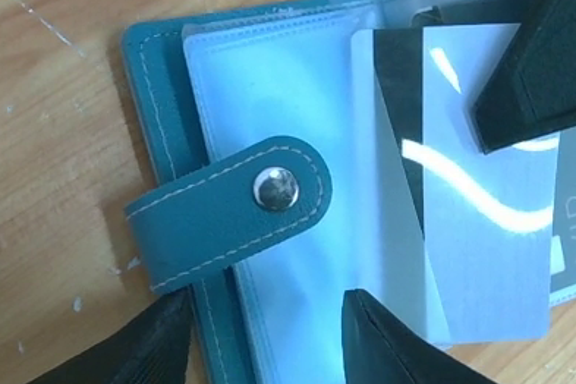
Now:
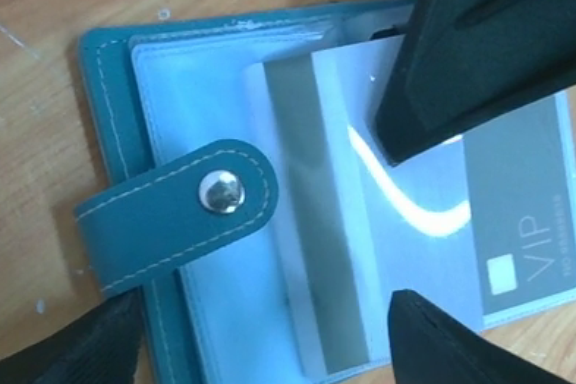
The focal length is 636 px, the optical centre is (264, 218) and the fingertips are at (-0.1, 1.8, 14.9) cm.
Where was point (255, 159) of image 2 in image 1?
[309, 155]
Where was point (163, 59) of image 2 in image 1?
[218, 51]
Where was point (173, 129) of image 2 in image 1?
[227, 124]
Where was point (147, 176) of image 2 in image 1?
[200, 173]
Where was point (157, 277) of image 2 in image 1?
[208, 274]
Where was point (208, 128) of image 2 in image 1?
[265, 123]
